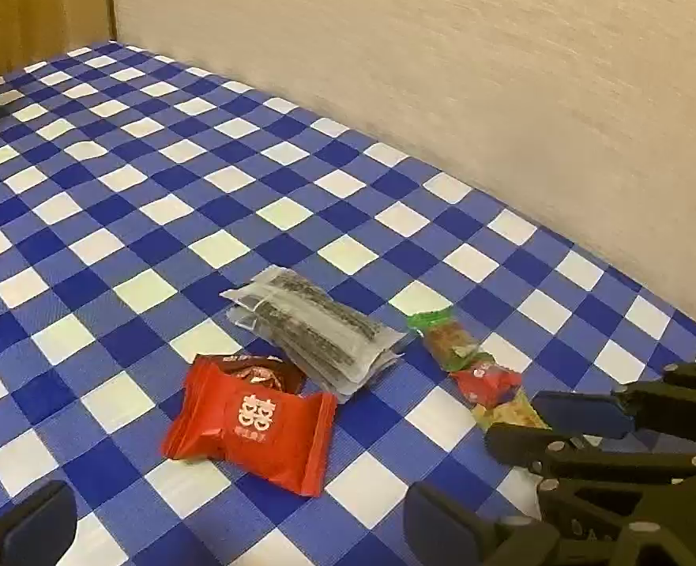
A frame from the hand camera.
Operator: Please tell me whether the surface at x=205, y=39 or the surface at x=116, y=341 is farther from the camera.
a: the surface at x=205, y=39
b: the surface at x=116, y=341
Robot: a: the surface at x=205, y=39
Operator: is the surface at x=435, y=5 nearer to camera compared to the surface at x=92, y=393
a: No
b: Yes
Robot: a: No
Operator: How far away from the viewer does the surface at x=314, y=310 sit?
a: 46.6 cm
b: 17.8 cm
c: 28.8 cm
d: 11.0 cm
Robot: c: 28.8 cm
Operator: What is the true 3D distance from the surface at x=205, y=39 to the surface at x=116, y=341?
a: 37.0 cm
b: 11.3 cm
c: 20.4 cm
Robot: a: 37.0 cm
